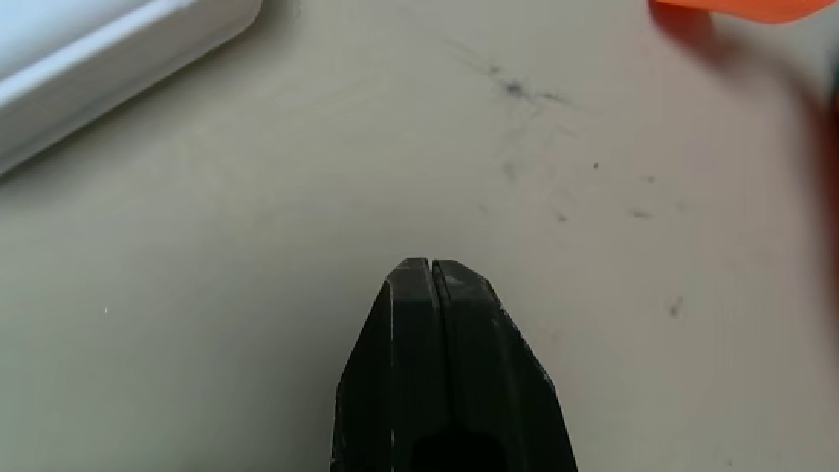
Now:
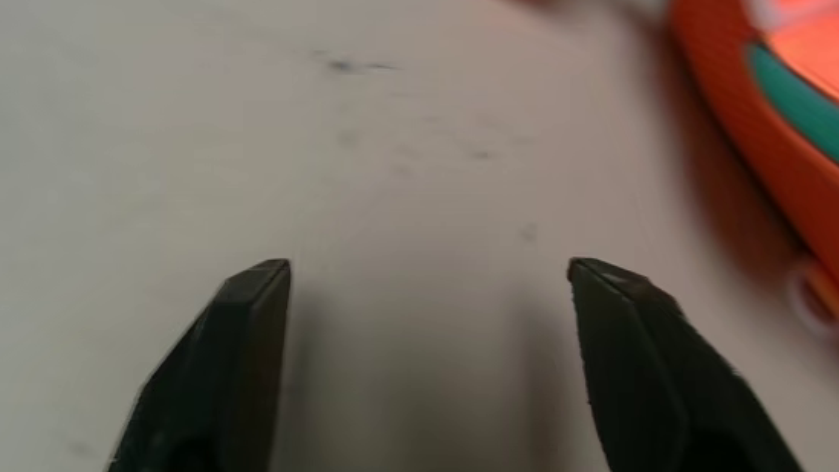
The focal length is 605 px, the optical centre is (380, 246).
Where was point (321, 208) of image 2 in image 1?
[475, 243]
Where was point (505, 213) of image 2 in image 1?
[654, 282]
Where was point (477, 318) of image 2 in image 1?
[615, 392]
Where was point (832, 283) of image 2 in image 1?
out of view
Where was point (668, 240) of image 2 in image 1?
[808, 341]
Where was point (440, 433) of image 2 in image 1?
out of view
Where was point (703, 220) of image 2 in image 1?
out of view
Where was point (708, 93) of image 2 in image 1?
out of view
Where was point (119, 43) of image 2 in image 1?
[293, 20]
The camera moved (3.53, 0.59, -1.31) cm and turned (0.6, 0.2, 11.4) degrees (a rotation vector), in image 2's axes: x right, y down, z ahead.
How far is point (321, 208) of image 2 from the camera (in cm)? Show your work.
Match in image 1: (475, 243)
Lens distortion: small
Without the rotation = (475, 243) rotated by (-0.6, -0.2, -11.4) degrees = (471, 231)
Parallax in x = 471 − 321 = 150 px
Pixels from centre = 471 − 380 = 91 px
Depth = (focal length × move right − pixels from centre × move ahead) ÷ parallax = (605 × 3.53 − 91 × (-1.31)) ÷ 150 = (2135.65 − (-119.21)) ÷ 150 = 2254.86 ÷ 150 = 15.0 cm
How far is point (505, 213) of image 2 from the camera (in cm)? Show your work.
Match in image 1: (654, 282)
Lens distortion: small
Without the rotation = (654, 282) rotated by (-0.6, -0.2, -11.4) degrees = (654, 234)
Parallax in x = 654 − 505 = 149 px
Pixels from centre = 654 − 380 = 274 px
Depth = (focal length × move right − pixels from centre × move ahead) ÷ parallax = (605 × 3.53 − 274 × (-1.31)) ÷ 149 = (2135.65 − (-358.94)) ÷ 149 = 2494.59 ÷ 149 = 16.7 cm
